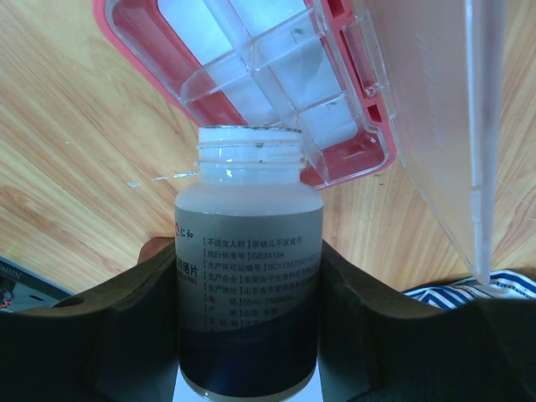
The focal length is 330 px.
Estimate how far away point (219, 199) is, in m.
0.094
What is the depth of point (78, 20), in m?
0.108
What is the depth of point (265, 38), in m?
0.109
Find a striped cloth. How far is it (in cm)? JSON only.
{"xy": [507, 284], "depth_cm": 28.2}
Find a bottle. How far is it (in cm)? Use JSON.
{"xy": [248, 221], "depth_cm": 9.1}
